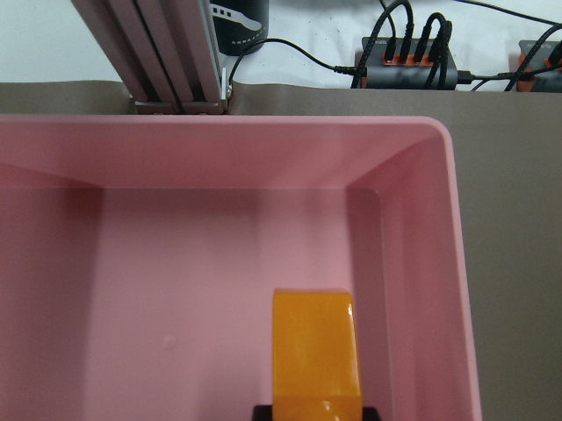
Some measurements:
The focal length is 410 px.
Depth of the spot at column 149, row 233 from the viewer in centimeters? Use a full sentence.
Looking through the camera, the spot at column 149, row 233 is about 29.4 centimeters away.
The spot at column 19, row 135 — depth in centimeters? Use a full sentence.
From the viewpoint of this photo, the spot at column 19, row 135 is 22.0 centimeters away.
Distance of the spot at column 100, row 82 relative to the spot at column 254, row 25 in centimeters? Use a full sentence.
Between the spot at column 254, row 25 and the spot at column 100, row 82, the distance is 17.1 centimeters.
